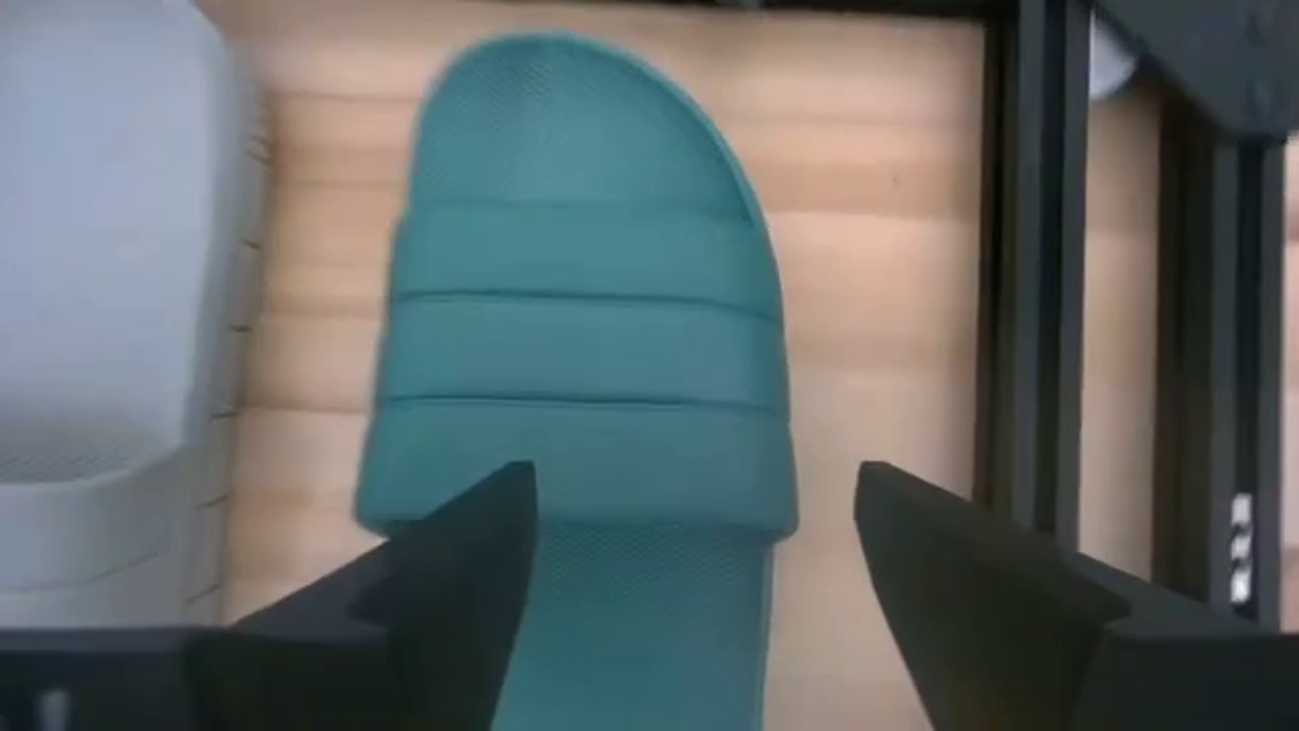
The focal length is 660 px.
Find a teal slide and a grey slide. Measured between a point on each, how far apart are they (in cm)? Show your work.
Teal slide: at (583, 354), depth ≈ 14.1 cm
Grey slide: at (132, 135), depth ≈ 17.5 cm
Offset across the image ≈ 13.8 cm
Depth offset = 17.5 − 14.1 = 3.4 cm
Straight-line distance = √(offset across the image² + depth offset²) = √(13.8² + 3.4²) = 14.2 cm
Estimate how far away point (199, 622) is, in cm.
18.5
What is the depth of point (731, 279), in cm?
15.0
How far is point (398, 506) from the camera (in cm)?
13.3
